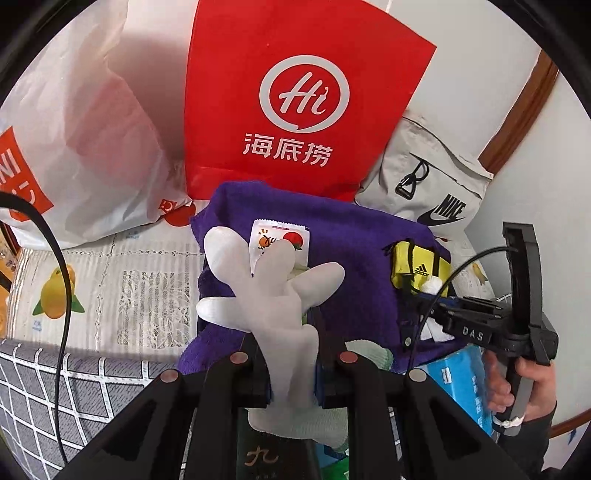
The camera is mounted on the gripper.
the red paper bag at column 296, row 111 further than 410 mm from cam
=> no
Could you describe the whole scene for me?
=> A cluttered surface holds a purple cloth, white knitted gloves, a small printed packet and several bags, including a big red one with white lettering. Black gripper parts reach in from the bottom, and a person's hand holds a black handheld device on the right. A pale wall with brown wooden trim is visible behind everything.
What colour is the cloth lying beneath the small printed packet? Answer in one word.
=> Purple
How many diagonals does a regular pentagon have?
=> A regular pentagon has five diagonals.
is the fruit-print sheet at column 111, row 288 closer than 330 mm to the camera
=> yes
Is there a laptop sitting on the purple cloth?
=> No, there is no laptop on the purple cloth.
